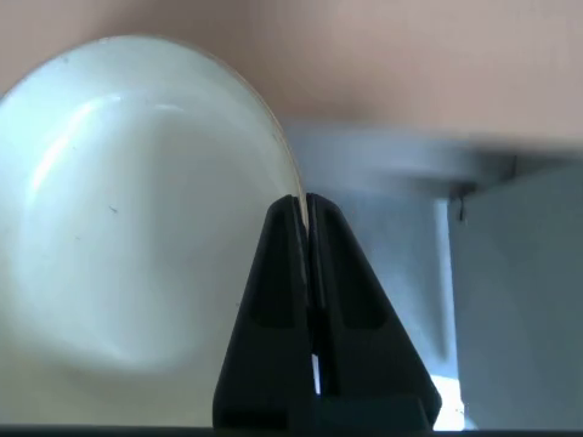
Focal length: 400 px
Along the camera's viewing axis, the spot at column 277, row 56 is 19.5 cm out.
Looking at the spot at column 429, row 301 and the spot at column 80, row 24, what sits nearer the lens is the spot at column 80, row 24.
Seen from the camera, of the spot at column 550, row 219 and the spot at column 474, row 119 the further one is the spot at column 550, row 219.
